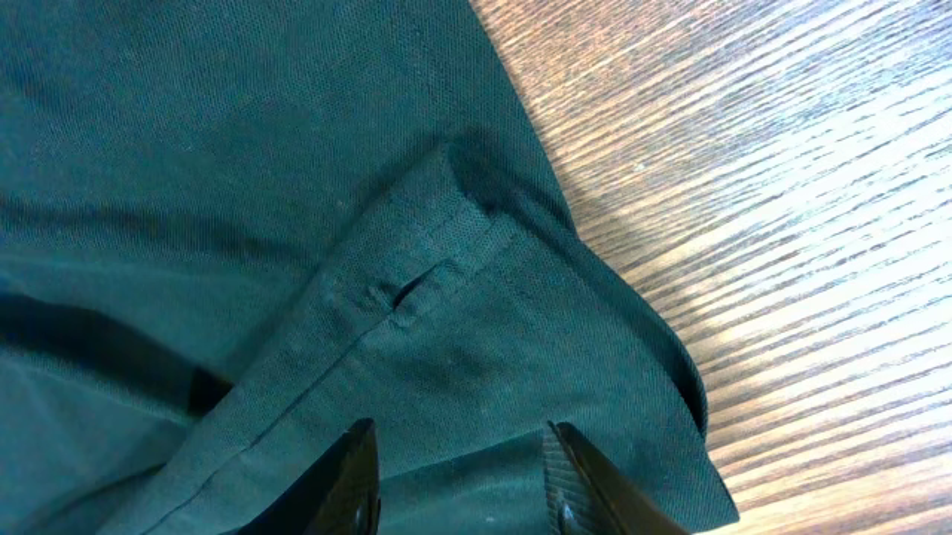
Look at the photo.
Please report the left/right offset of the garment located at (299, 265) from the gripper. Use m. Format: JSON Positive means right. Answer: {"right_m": -0.057}
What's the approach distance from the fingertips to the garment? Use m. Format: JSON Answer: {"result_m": 0.072}
